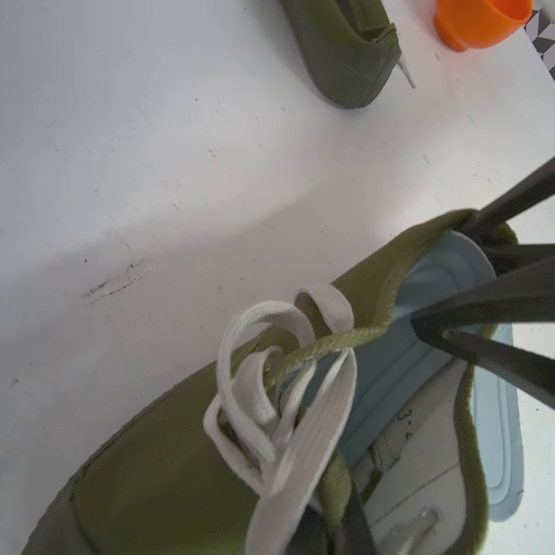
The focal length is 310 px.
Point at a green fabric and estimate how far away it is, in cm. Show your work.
Location: (347, 37)
Opposite edges: (304, 60), (394, 26)
Size in pixels = √((394 − 304)² + (60 − 26)²) = 96 px
Real size ≈ 7.3 cm
Distance = focal length × real size ÷ size in pixels = 310 × 7.3 ÷ 96 = 23.6 cm
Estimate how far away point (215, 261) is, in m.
0.20
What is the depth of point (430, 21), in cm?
36.7
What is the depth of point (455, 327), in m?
0.12
